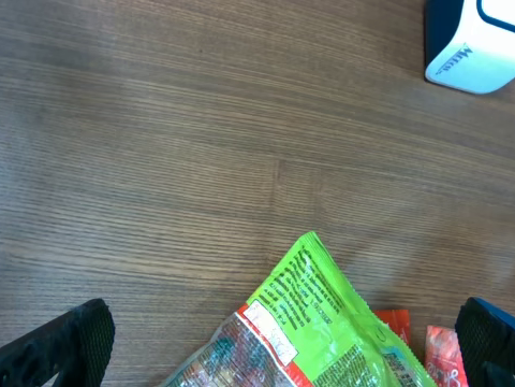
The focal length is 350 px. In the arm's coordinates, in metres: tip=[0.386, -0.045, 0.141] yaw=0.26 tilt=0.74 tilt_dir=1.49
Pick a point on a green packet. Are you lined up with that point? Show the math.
Green packet: pixel (304, 338)
Going straight down, the gripper lands at: (218, 293)
Gap right in the image ≈ 0.054 m
Gap up in the image ≈ -0.027 m
Image right, in the arm's axes = (cos(yaw), sin(yaw)) = (cos(0.26), sin(0.26)) = (0.966, 0.257)
Image up, in the arm's axes = (-sin(yaw), cos(yaw)) = (-0.257, 0.966)
Move = gap right × image right + gap up × image up = 0.054 × (0.966, 0.257) + (-0.027) × (-0.257, 0.966) = (0.059, -0.012) m
New position = tip + move = (0.386, -0.045) + (0.059, -0.012) = (0.445, -0.057) m
Distance to move = √(0.059² + (-0.012)²) = 0.060 m
Lined up (within 0.02 m)? 0.060 ≥ 0.02, so no
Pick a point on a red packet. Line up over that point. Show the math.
Red packet: pixel (395, 316)
Going straight down, the gripper lands at: (218, 293)
Gap right in the image ≈ 0.136 m
Gap up in the image ≈ -0.018 m
Image right, in the arm's axes = (cos(yaw), sin(yaw)) = (cos(0.26), sin(0.26)) = (0.966, 0.257)
Image up, in the arm's axes = (-sin(yaw), cos(yaw)) = (-0.257, 0.966)
Move = gap right × image right + gap up × image up = 0.136 × (0.966, 0.257) + (-0.018) × (-0.257, 0.966) = (0.136, 0.018) m
New position = tip + move = (0.386, -0.045) + (0.136, 0.018) = (0.522, -0.027) m
Distance to move = √(0.136² + 0.018²) = 0.137 m
Lined up before moving (within 0.02 m)? 0.137 ≥ 0.02, so no
